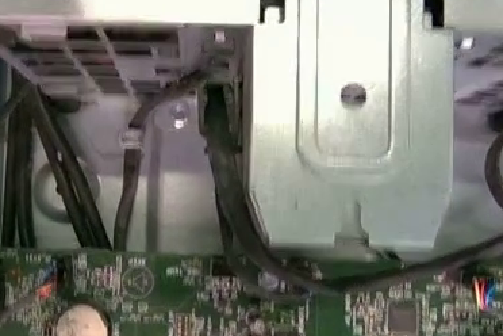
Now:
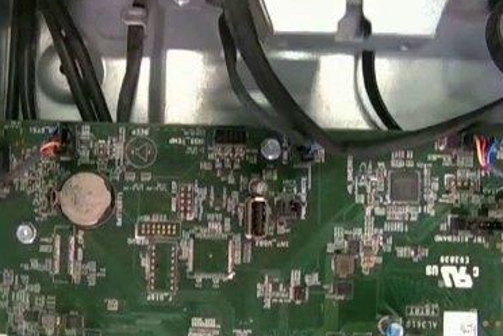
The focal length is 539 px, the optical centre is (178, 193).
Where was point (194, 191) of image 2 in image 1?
[191, 321]
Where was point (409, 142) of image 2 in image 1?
[407, 276]
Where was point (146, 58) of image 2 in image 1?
[143, 177]
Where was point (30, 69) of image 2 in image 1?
[26, 188]
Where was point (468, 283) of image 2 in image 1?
out of view
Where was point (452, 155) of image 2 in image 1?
[451, 286]
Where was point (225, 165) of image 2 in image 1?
[222, 296]
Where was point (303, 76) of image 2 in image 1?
hidden
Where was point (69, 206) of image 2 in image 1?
out of view
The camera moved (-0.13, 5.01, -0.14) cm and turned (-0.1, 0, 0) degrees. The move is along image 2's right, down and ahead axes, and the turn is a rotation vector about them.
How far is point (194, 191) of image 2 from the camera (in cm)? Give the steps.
In image 1: (191, 321)
Lens distortion: small
Without the rotation = (191, 321) rotated by (0.1, 0, 0) degrees = (191, 320)
Shift in y = 320 - 191 = 129 px
Pixels from centre = 320 - 193 = 127 px
Depth = (focal length * move down - pixels from centre * move ahead) / shift = (539 * 5.01 - 127 * (-0.14)) / 129 = (2700.39 - (-17.78)) / 129 = 2718.17 / 129 = 21.1 cm
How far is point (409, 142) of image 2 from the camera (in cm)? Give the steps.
In image 1: (407, 276)
Lens distortion: small
Without the rotation = (407, 276) rotated by (0.1, 0, 0) degrees = (407, 275)
Shift in y = 275 - 142 = 133 px
Pixels from centre = 275 - 193 = 82 px
Depth = (focal length * move down - pixels from centre * move ahead) / shift = (539 * 5.01 - 82 * (-0.14)) / 133 = (2700.39 - (-11.48)) / 133 = 2711.87 / 133 = 20.4 cm
